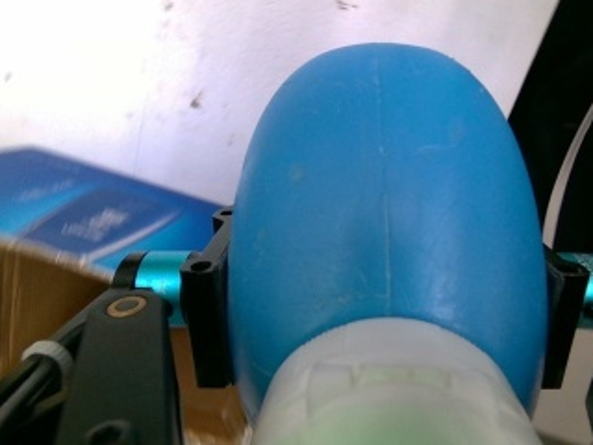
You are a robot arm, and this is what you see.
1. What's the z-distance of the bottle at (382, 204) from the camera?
Approximately 2.8 inches.
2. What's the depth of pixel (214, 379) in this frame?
I'd say 3.5 inches.
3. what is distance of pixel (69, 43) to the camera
About 13.4 inches.
